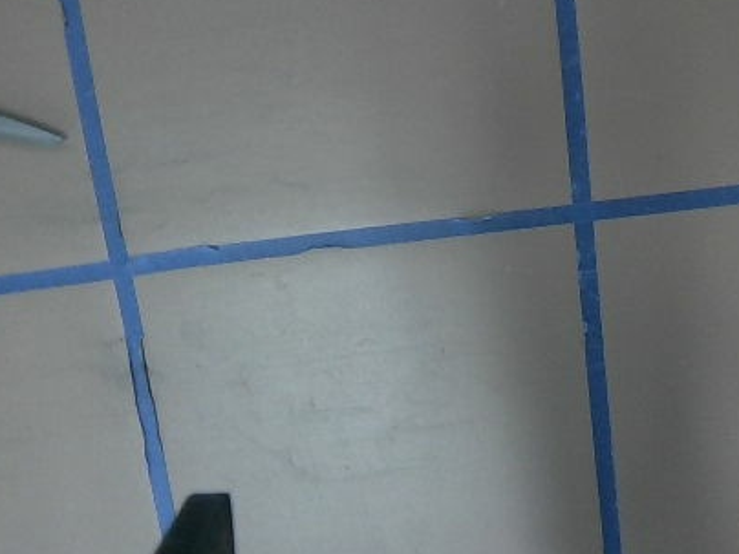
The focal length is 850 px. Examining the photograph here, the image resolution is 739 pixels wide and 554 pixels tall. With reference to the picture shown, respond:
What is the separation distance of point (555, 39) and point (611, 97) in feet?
0.13

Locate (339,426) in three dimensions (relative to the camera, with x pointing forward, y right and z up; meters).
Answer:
(0.453, -0.016, -0.080)

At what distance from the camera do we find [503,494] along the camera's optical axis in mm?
448

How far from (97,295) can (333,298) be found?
0.12 metres

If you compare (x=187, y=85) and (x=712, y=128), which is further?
(x=187, y=85)

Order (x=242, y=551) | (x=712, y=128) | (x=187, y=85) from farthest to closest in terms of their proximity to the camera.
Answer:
1. (x=242, y=551)
2. (x=187, y=85)
3. (x=712, y=128)

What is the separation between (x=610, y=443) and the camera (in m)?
0.44

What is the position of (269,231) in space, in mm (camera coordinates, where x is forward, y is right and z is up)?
(441, -51, 24)

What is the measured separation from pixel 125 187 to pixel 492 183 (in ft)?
0.62

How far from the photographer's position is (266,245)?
1.440 feet

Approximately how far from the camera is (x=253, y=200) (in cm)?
44.0

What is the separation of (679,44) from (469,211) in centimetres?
13.1

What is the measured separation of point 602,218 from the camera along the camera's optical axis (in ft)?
1.37

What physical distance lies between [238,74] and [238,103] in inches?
0.57

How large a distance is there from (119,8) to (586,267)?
0.887 feet

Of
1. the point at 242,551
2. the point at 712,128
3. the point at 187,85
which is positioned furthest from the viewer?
the point at 242,551

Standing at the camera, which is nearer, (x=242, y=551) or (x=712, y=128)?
(x=712, y=128)

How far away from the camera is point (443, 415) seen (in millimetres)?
445

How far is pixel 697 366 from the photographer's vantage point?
0.42 meters

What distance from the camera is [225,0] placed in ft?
1.40

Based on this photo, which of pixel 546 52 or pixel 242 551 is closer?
pixel 546 52

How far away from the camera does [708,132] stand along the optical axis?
407 millimetres

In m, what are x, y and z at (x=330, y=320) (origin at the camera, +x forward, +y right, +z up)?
(0.443, -0.020, -0.023)
